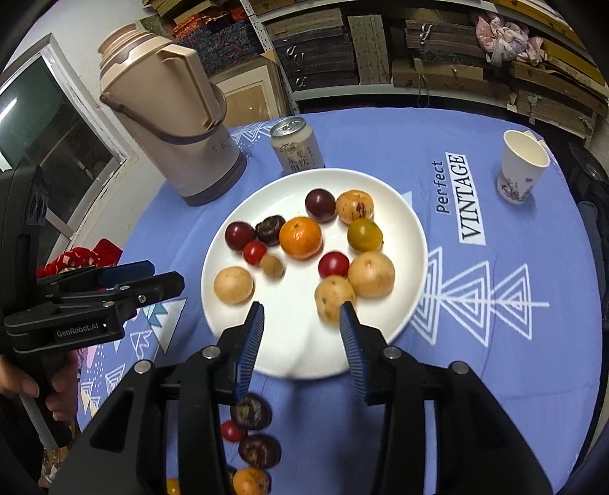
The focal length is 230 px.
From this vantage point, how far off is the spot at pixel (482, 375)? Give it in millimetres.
148 millimetres
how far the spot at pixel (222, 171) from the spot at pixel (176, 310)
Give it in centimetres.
25 centimetres
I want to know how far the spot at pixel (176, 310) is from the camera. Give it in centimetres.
30 centimetres
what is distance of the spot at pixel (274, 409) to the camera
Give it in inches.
8 inches
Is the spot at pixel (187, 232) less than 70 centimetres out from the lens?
Yes
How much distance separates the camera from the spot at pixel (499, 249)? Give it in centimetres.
20 centimetres
